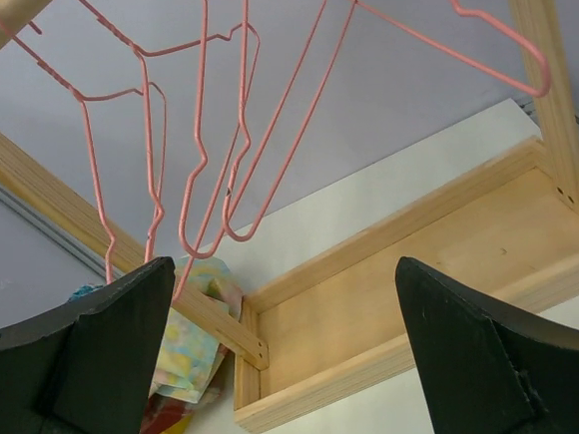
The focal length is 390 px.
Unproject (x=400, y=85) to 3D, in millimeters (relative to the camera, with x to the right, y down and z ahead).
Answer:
(220, -261, 771)

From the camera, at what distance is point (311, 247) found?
798 millimetres

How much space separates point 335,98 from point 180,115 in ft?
1.083

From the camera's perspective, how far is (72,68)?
77.4 cm

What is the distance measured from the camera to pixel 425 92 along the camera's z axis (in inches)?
30.63

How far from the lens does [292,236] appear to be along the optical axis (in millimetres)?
863

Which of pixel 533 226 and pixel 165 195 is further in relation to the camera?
pixel 165 195

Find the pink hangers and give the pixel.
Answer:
[151, 143]

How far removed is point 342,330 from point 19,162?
1.566 feet

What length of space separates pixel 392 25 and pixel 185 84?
0.414 meters

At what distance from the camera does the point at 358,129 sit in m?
0.835

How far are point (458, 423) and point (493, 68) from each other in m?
0.807

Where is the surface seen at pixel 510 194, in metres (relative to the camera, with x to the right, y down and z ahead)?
(0.342, -0.035, 0.601)

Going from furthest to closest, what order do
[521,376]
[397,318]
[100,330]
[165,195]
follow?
1. [165,195]
2. [397,318]
3. [100,330]
4. [521,376]

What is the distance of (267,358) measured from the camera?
25.46 inches

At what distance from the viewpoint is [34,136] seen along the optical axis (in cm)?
87.8

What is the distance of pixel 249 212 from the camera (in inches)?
39.15

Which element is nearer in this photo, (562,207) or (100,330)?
(100,330)
